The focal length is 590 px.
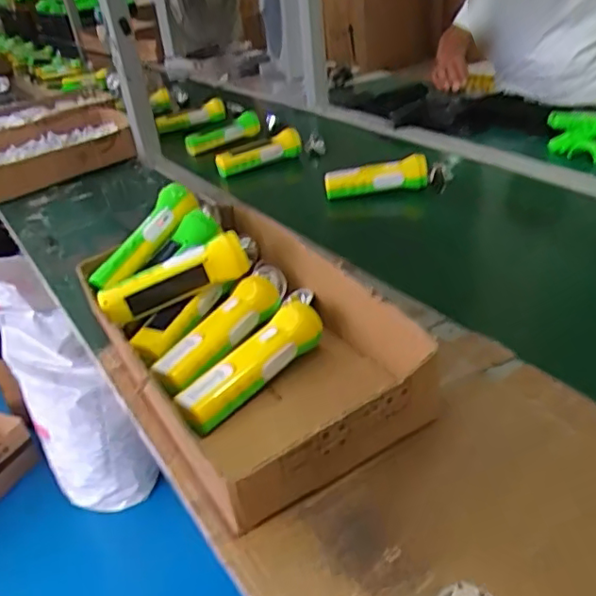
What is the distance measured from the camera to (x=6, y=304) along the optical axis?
3.851 ft

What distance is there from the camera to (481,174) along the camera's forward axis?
1.595 metres

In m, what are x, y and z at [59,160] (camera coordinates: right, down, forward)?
(-0.460, -0.265, 1.145)

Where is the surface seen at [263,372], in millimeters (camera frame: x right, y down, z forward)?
(-32, 70, 557)

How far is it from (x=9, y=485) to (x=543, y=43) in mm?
1809

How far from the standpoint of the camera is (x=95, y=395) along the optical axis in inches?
49.15

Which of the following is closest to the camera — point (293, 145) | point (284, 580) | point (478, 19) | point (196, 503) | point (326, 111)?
point (284, 580)

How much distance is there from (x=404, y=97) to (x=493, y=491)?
1.100 metres

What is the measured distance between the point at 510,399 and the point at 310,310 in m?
0.209

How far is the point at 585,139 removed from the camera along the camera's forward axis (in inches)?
40.07

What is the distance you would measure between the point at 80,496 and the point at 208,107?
923 mm

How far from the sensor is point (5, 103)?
1612mm

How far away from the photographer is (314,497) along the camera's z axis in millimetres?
474

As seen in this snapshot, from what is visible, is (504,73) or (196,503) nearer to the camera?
(196,503)

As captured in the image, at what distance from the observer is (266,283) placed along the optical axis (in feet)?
2.158

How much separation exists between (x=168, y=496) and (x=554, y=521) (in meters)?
1.107

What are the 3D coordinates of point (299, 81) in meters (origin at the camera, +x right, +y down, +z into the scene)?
(0.004, -0.579, 1.584)

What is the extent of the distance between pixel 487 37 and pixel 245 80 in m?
0.696

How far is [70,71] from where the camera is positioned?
1.913m

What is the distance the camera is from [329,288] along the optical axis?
619 millimetres

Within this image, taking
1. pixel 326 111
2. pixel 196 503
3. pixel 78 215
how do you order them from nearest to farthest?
pixel 196 503, pixel 78 215, pixel 326 111

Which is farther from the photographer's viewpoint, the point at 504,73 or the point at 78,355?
the point at 504,73

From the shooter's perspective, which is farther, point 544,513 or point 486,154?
point 486,154
